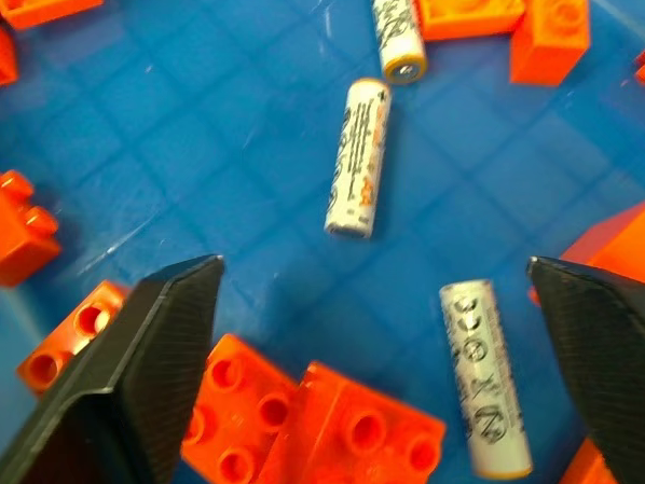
Operator: Depth reading at the spot at [211, 363] (cm)? No need to be exact.
Robot: 11cm
Operator: I need the actual distance from the spot at [584, 294] to the spot at [476, 370], not the on-screen one. Answer in cm. No need to be exact.
Robot: 4cm
Operator: I want to know how far the spot at [465, 133] is from the camera. Answer in cm. No need to be exact.
Robot: 14cm
Operator: Guess how far the spot at [584, 294] is from the lens. Answer in cm. No need to be exact.
Robot: 8cm
Operator: How far back is the spot at [535, 69] relative to the spot at [476, 370], as seen by the camera (cm)? No need to be exact.
Robot: 3cm
Operator: how far between the spot at [465, 133] and the spot at [497, 192]
Answer in cm. No need to be exact.
Robot: 2cm
Operator: Tell me the distance between the camera and the spot at [175, 249]. Answer in cm. No need to be exact.
Robot: 13cm
